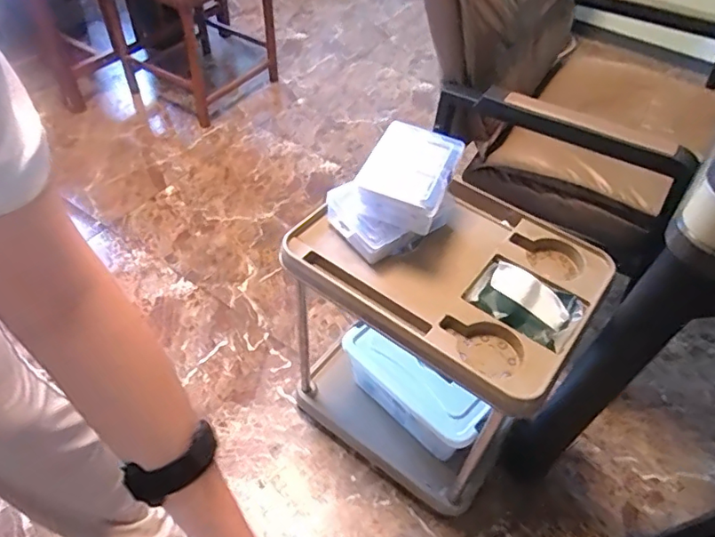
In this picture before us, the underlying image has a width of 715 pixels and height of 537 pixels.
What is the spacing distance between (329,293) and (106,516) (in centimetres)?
45.1

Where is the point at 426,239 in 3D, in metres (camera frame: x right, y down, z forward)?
(0.104, -0.043, 0.803)

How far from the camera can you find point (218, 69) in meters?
2.035

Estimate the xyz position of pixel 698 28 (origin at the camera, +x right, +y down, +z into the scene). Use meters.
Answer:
(0.669, -0.471, 1.054)

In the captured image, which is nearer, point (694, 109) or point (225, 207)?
point (694, 109)

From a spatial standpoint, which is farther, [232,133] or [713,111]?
[232,133]

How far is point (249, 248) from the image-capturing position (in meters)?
1.380

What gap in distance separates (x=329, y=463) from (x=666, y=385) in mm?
763

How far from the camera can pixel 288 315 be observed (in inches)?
49.70

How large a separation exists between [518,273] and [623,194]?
258 millimetres

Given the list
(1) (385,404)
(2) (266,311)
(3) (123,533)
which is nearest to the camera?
(3) (123,533)

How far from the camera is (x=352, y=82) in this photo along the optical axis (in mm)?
1914

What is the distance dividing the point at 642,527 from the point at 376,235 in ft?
2.557

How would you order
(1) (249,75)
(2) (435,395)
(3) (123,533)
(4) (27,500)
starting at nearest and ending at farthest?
(4) (27,500) < (3) (123,533) < (2) (435,395) < (1) (249,75)

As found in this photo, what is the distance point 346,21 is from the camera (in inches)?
86.98

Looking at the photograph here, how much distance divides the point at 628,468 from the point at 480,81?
809 millimetres

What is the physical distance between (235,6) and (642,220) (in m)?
1.957

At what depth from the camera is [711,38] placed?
3.419ft

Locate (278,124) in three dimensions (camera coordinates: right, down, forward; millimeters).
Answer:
(-255, -462, 1731)

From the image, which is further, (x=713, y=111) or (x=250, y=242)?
(x=250, y=242)

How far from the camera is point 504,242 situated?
31.44 inches

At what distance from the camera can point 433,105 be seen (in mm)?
1823

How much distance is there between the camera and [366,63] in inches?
78.33
